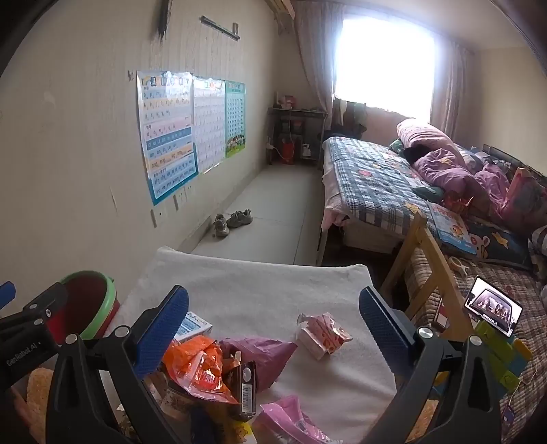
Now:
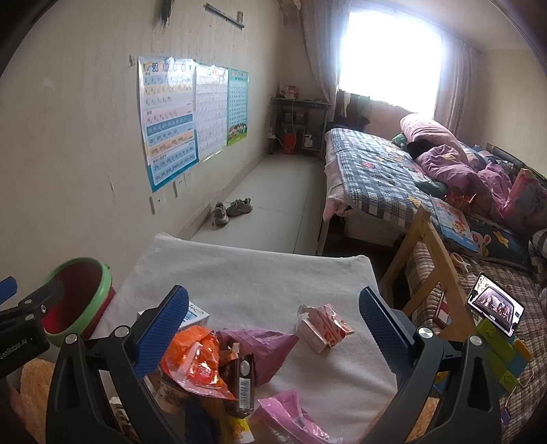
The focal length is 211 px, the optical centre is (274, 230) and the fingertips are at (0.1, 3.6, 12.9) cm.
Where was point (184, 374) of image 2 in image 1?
[189, 380]
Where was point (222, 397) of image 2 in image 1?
[225, 402]
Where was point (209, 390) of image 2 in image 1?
[213, 395]
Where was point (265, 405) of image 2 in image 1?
[267, 410]
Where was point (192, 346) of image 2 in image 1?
[197, 354]
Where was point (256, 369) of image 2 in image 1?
[257, 375]
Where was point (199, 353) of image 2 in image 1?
[204, 361]
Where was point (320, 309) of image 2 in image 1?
[319, 318]
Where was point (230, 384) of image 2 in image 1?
[233, 389]
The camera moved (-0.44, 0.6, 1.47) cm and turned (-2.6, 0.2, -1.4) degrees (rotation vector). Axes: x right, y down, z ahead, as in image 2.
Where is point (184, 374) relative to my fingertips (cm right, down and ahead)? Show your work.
In image 1: (189, 380)
Lens distortion: too large to triangulate
Depth ≈ 14.8 cm
Right of the camera ≈ -8.3 cm
Down from the camera ≈ 13.3 cm
Offset = (right, down, depth) - fingertips = (-8.3, 13.3, 14.8) - (0.1, 3.6, 12.9) = (-8.4, 9.7, 1.9) cm
Is that point where the fingertips would close? no
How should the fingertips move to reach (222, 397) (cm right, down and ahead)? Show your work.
In image 1: (225, 402)
Lens distortion: too large to triangulate
Depth ≈ 14.5 cm
Right of the camera ≈ -4.9 cm
Down from the camera ≈ 15.5 cm
Offset = (right, down, depth) - fingertips = (-4.9, 15.5, 14.5) - (0.1, 3.6, 12.9) = (-5.0, 11.9, 1.6) cm
Is that point where the fingertips would close? no
